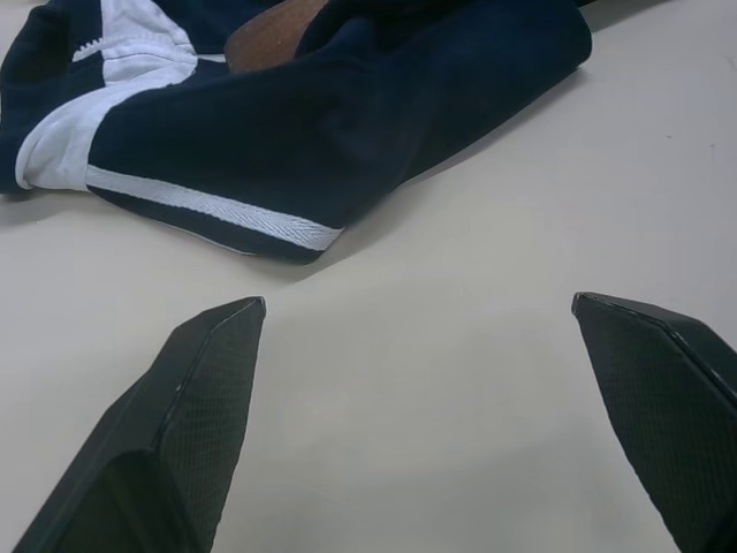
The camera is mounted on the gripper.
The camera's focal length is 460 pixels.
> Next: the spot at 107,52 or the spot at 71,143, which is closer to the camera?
Checking the spot at 107,52 against the spot at 71,143, the one with less depth is the spot at 71,143.
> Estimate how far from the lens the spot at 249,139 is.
The estimated depth of the spot at 249,139 from the camera is 166 millimeters.
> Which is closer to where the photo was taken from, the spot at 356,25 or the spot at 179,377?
Comparing the spot at 356,25 and the spot at 179,377, the smaller distance from the camera belongs to the spot at 179,377.
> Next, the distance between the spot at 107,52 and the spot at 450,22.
The spot at 107,52 and the spot at 450,22 are 172 millimeters apart.
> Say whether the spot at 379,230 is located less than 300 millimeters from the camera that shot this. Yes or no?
Yes.
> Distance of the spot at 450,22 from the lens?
Looking through the camera, the spot at 450,22 is about 183 millimeters away.
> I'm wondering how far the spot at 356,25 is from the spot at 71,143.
Taking depth into account, the spot at 71,143 and the spot at 356,25 are 130 millimeters apart.
